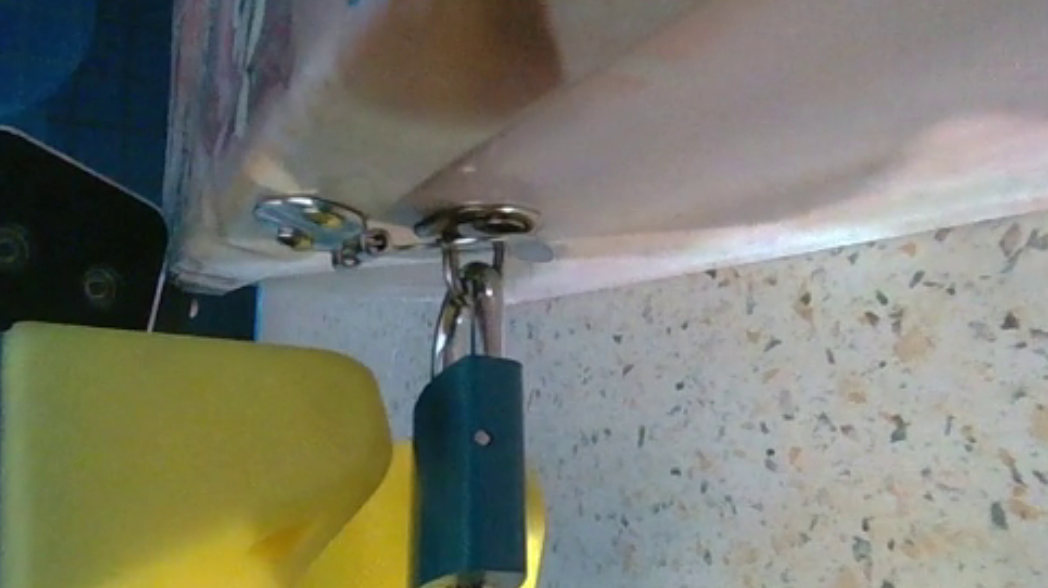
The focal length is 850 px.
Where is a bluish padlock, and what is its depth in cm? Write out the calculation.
Pixel: (469, 411)
Opposite edges: (413, 436), (524, 436)
Size in pixels = 524 - 413 = 111 px
Actual size: about 1.3 cm
Depth = focal length * actual size / size in pixels = 850 * 1.3 / 111 = 10.0 cm
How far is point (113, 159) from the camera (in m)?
0.62
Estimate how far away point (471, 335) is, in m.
0.10
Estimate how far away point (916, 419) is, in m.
0.11
